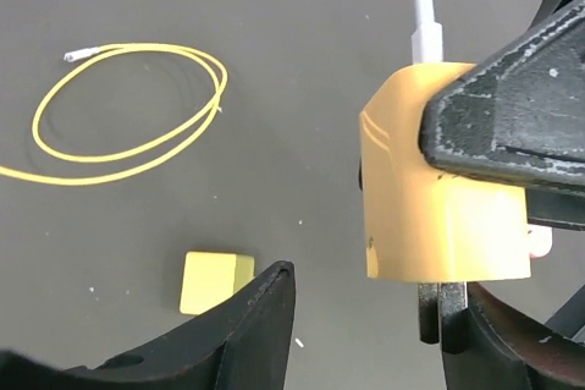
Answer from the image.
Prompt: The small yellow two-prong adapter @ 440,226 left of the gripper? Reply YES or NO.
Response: NO

